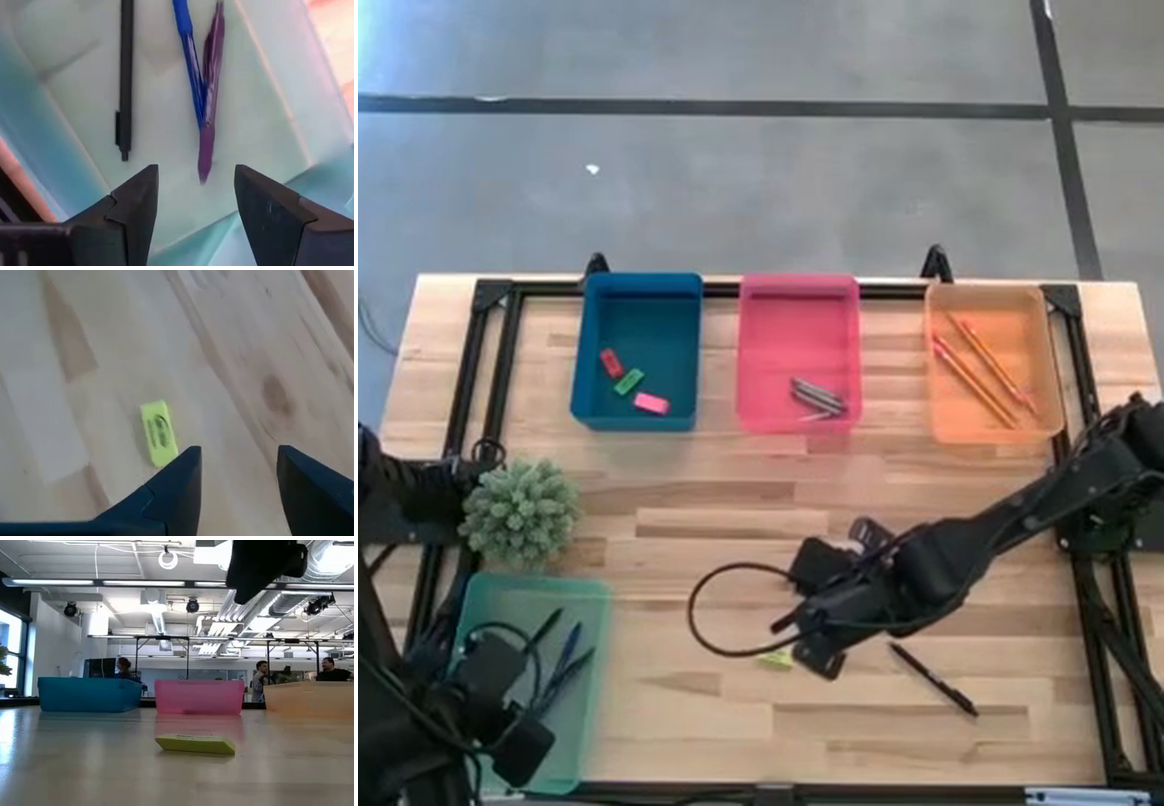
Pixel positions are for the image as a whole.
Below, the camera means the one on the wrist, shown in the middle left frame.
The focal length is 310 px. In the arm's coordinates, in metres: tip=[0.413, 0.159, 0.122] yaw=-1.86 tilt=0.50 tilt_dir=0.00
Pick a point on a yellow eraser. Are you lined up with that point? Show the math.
Yellow eraser: pixel (158, 433)
Where the gripper would land: (253, 449)
Gap right in the picture ~ -0.073 m
Gap up in the picture ~ 0.013 m
Picture right, in the arm's axes = (cos(yaw), sin(yaw)) = (cos(-1.86), sin(-1.86)) = (-0.285, -0.958)
Picture up, in the arm's axes = (-sin(yaw), cos(yaw)) = (0.958, -0.285)
Move = gap right * picture right + gap up * picture up = -0.073 * (-0.285, -0.958) + 0.013 * (0.958, -0.285) = (0.033, 0.066) m
Goal = tip + move = (0.413, 0.159) + (0.033, 0.066) = (0.446, 0.225) m
Length of the move = sqrt(0.033**2 + 0.066**2) = 0.074 m
Lined up (within 0.02 m)? 0.074 >= 0.02, so no
